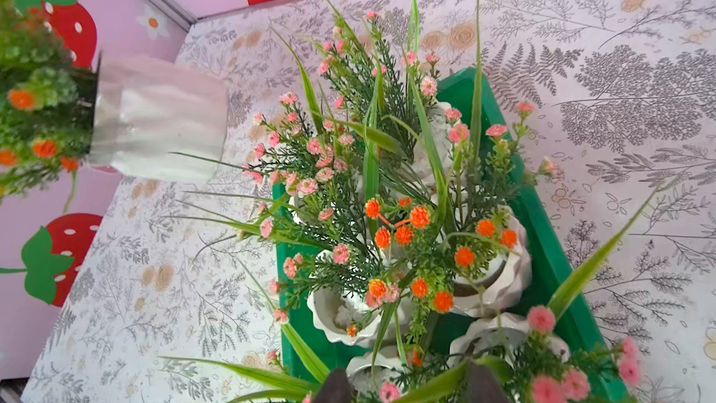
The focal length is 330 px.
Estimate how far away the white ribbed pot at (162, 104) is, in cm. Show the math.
Real span ≈ 8.6 cm
Edges: (153, 178), (167, 62)
Span in pixels = sqrt((167 - 153)^2 + (178 - 62)^2) = 117 px
Distance = focal length * real span / span in pixels = 330 * 8.6 / 117 = 24.3 cm
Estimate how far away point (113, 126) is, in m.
0.227
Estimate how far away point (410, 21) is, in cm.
44.9
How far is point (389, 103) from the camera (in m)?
0.228
